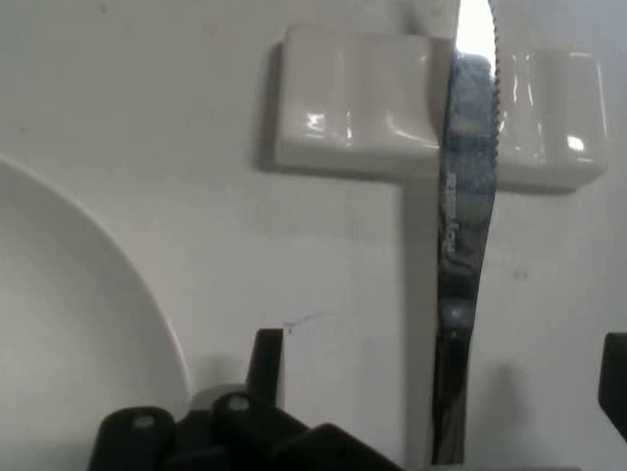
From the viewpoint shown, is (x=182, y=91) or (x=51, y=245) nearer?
(x=51, y=245)

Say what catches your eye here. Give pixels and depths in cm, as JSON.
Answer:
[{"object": "steel table knife", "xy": [465, 245], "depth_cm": 23.3}, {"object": "white plate", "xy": [32, 341], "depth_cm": 21.3}]

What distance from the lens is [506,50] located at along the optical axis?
236 millimetres

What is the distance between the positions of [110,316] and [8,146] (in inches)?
2.63

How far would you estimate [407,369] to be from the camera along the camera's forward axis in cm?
23.2

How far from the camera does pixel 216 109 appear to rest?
0.239 m

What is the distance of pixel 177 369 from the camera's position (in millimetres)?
197

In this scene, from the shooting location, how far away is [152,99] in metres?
0.236

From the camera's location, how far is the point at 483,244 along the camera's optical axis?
0.235 metres

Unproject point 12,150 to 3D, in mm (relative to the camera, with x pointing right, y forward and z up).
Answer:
(-95, 228, 27)

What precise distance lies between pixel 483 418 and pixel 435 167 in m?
0.082

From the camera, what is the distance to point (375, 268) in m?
0.237

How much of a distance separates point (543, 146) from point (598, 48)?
5.6cm

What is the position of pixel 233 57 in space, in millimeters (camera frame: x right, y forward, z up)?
(-27, 242, 60)

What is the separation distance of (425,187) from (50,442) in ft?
0.460

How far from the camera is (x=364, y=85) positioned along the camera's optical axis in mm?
226

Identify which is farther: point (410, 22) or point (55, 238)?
point (410, 22)
